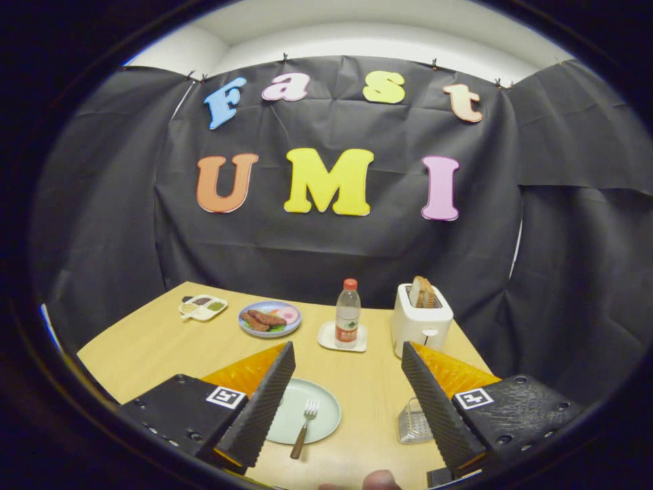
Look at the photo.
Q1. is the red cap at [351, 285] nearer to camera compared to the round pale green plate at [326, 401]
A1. No.

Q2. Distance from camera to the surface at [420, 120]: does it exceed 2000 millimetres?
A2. No.

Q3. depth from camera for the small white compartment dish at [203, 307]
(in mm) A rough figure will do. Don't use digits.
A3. Six hundred sixty-nine millimetres.

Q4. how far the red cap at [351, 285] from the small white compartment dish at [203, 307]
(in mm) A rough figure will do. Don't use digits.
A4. Five hundred fifty-six millimetres.

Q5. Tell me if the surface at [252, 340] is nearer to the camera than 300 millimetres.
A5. No.

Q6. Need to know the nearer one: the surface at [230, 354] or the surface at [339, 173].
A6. The surface at [230, 354].

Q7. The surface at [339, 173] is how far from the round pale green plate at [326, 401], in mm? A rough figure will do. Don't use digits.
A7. Eight hundred fifty-eight millimetres.

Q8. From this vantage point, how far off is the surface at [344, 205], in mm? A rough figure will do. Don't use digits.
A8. Eight hundred sixty-one millimetres.

